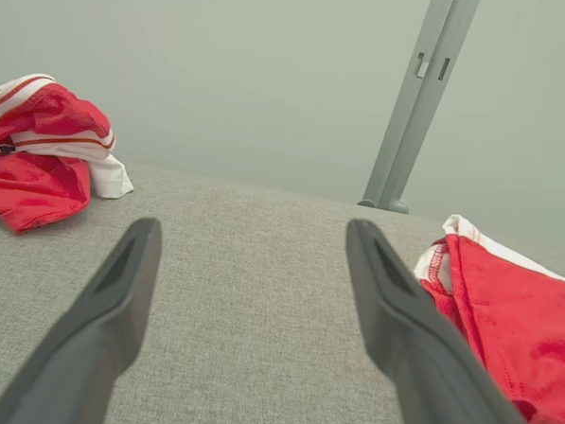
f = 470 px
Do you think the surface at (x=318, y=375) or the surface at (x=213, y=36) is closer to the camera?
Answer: surface at (x=318, y=375)
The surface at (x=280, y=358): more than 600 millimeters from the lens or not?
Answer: No.
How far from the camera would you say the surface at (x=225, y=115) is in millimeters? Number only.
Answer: 703
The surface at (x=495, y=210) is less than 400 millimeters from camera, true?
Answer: No.
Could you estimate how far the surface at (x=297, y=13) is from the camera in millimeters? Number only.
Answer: 655
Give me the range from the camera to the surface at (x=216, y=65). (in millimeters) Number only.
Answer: 670
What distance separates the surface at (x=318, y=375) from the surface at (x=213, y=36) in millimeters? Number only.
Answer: 527
